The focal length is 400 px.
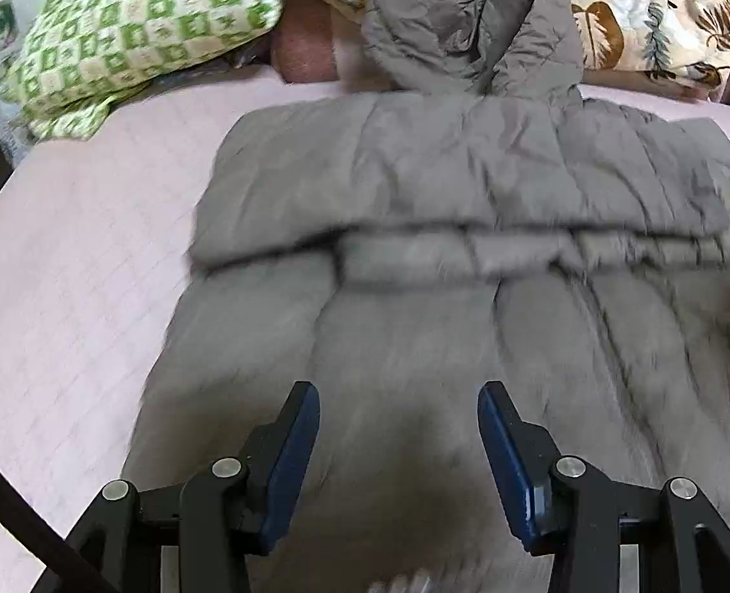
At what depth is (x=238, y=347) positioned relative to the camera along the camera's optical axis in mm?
202

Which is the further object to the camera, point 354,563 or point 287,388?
point 287,388

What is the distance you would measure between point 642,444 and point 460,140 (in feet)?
0.668

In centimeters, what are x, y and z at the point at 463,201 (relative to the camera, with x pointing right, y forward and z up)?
(5.4, 20.9, 5.3)

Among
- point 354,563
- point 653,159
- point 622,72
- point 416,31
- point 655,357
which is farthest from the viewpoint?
point 622,72

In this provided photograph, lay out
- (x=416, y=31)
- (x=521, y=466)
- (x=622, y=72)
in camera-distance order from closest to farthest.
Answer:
(x=521, y=466)
(x=416, y=31)
(x=622, y=72)

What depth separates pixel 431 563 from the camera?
12.9cm

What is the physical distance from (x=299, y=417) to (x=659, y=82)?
70.1cm

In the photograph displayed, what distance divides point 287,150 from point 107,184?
0.930 feet

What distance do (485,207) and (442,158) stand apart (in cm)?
4.1

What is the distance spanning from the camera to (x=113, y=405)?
0.214m

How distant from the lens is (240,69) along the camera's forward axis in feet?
1.722

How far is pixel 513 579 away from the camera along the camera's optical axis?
0.119 m

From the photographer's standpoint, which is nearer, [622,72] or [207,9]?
[207,9]

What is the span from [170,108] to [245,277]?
0.400m

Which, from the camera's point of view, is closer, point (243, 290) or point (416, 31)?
point (243, 290)

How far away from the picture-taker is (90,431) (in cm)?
20.2

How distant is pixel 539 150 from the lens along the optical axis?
22.3 centimetres

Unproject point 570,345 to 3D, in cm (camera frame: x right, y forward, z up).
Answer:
(10.7, 18.6, -2.6)

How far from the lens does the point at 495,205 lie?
210 mm

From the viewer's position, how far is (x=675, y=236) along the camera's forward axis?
210 millimetres

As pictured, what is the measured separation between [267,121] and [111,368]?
0.744 ft

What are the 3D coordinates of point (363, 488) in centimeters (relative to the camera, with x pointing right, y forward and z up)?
(-0.2, 15.2, -8.0)
